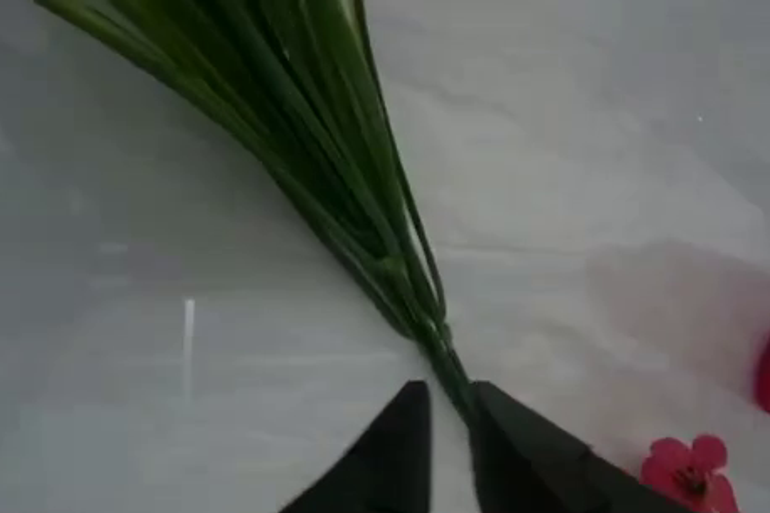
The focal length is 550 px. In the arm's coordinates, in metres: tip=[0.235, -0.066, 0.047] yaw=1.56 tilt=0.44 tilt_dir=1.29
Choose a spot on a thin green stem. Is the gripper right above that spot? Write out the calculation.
Thin green stem: at (439, 343)
Going straight down, the gripper lands at: (362, 302)
Offset right in the picture: about 0.020 m
Offset up in the picture: about -0.013 m
Picture right, in the arm's axes = (cos(yaw), sin(yaw)) = (cos(1.56), sin(1.56)) = (0.011, 1.000)
Picture up, in the arm's axes = (-sin(yaw), cos(yaw)) = (-1.000, 0.011)
Move = offset right * picture right + offset up * picture up = 0.020 * (0.011, 1.000) + (-0.013) * (-1.000, 0.011) = (0.013, 0.020) m
New position = tip + move = (0.235, -0.066) + (0.013, 0.020) = (0.248, -0.046) m
Length of the move = sqrt(0.013^2 + 0.020^2) = 0.024 m
Lined up (within 0.02 m)? 0.024 >= 0.02, so no
